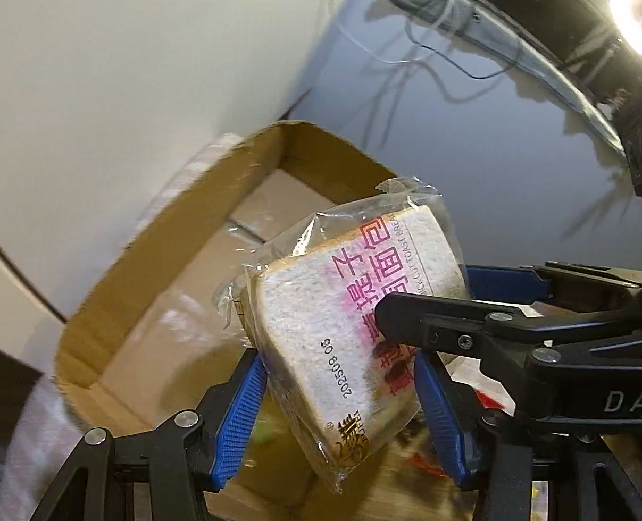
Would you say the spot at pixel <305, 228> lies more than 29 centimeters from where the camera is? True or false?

false

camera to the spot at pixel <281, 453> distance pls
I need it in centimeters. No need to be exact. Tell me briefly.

Along the camera's viewing axis, the spot at pixel <281, 453> is 18 centimeters out.

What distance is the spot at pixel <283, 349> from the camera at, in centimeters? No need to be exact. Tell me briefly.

Seen from the camera, the spot at pixel <283, 349> lies at a depth of 10 centimeters.

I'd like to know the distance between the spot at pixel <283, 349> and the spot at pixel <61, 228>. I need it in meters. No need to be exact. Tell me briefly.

Going straight from the spot at pixel <283, 349> to the spot at pixel <61, 228> covers 0.16 meters.

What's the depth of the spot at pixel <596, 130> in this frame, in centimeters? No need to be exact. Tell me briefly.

Looking through the camera, the spot at pixel <596, 130> is about 44 centimeters away.

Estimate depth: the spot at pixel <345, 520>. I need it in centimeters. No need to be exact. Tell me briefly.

The distance between the lens and the spot at pixel <345, 520> is 12 centimeters.

